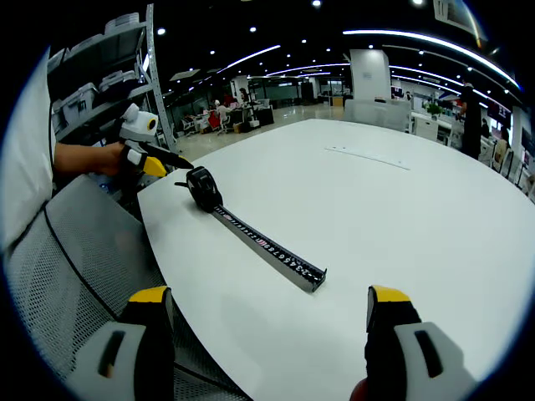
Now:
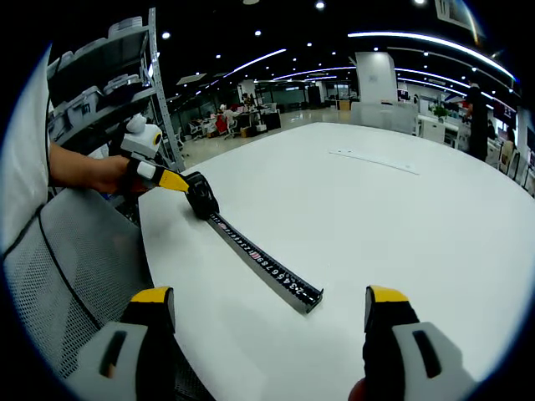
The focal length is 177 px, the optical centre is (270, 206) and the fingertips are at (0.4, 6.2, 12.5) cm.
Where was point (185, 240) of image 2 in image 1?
[190, 231]
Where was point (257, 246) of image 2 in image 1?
[262, 235]
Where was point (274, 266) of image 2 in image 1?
[280, 252]
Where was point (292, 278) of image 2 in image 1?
[298, 261]
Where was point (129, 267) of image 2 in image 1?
[136, 258]
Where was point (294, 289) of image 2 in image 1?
[300, 270]
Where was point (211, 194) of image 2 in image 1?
[215, 187]
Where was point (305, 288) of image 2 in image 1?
[310, 269]
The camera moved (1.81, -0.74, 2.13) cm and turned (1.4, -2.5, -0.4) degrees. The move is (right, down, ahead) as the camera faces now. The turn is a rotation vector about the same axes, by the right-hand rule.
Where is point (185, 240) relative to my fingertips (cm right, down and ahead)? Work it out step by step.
Match in image 1: (190, 231)
Lens distortion: too large to triangulate
Estimated depth ≈ 29.4 cm
Right of the camera ≈ -15.7 cm
Down from the camera ≈ 6.2 cm
From the fingertips = (right, down, depth) - fingertips = (-15.7, 6.2, 29.4) - (0.4, 6.2, 12.5) = (-16.1, 0.0, 16.9) cm
Between the fingers? no
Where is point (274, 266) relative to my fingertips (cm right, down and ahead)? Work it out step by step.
Match in image 1: (280, 252)
Lens distortion: small
Corrected for the turn = (280, 252) rotated by (-1.4, 2.5, 0.4) degrees = (288, 257)
Disparity in x = 288 - 274 = 14 px
Pixels from centre = 288 - 270 = 18 px
Depth = (focal length * move right - pixels from centre * move ahead) / disparity = (177 * 1.81 - 18 * 2.13) / 14 = (320.37 - 38.34) / 14 = 282.03 / 14 = 20.1 cm
Right of the camera ≈ 0.5 cm
Down from the camera ≈ 7.2 cm
From the fingertips = (right, down, depth) - fingertips = (0.5, 7.2, 20.1) - (0.4, 6.2, 12.5) = (0.1, 1.0, 7.6) cm
Between the fingers? no
